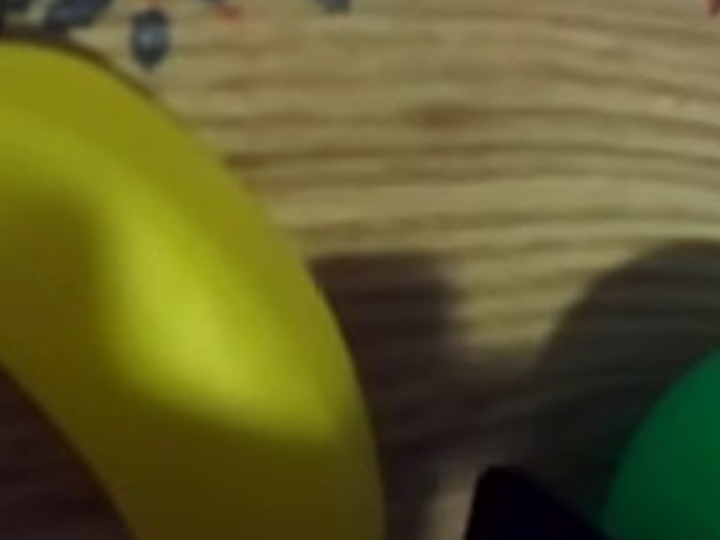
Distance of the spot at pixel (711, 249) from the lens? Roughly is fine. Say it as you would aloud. six inches
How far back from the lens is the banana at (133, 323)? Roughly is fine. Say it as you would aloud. four inches
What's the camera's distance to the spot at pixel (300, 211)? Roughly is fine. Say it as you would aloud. six inches
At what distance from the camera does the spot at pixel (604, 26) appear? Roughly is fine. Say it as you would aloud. six inches
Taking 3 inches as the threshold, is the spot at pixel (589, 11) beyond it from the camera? yep
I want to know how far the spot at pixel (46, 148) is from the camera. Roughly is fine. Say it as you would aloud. four inches
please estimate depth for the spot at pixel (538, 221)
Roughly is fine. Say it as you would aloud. six inches
